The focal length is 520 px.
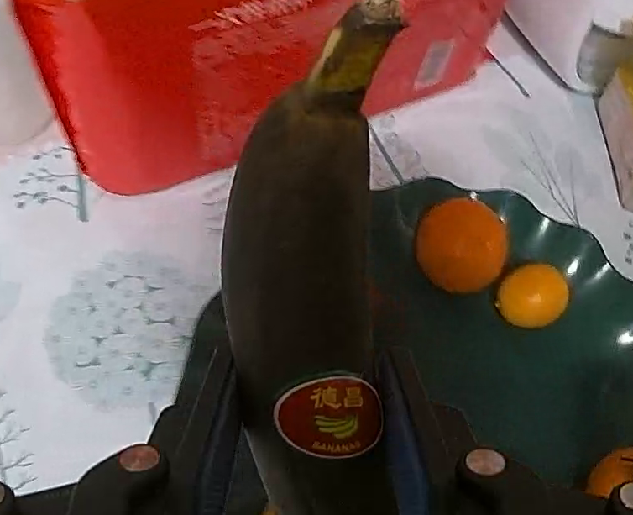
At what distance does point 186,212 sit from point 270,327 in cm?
19.2

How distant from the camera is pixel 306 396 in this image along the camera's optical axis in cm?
9.9

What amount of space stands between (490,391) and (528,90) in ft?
0.770

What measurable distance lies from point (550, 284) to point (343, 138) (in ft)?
0.563

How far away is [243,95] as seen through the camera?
0.241 m

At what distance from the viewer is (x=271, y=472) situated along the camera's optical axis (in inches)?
4.04

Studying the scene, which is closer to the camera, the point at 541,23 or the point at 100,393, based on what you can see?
the point at 100,393

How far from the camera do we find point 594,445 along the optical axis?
211mm

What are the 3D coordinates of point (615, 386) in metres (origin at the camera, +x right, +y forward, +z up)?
(0.150, 0.223, -0.066)

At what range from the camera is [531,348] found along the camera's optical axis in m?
0.239

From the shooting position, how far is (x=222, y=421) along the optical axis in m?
0.093

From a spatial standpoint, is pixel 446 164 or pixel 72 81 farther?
pixel 446 164

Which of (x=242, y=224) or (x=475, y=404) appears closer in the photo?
(x=242, y=224)

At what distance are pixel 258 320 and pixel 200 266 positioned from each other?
16.7 cm

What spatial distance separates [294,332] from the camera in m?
0.100

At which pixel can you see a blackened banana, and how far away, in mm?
(307, 270), 99 mm

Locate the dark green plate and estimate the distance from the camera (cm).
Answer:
(584, 379), 22.9 cm

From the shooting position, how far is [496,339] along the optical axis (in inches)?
9.47

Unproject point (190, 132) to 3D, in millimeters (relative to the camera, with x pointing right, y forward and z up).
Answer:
(-63, 248, 62)
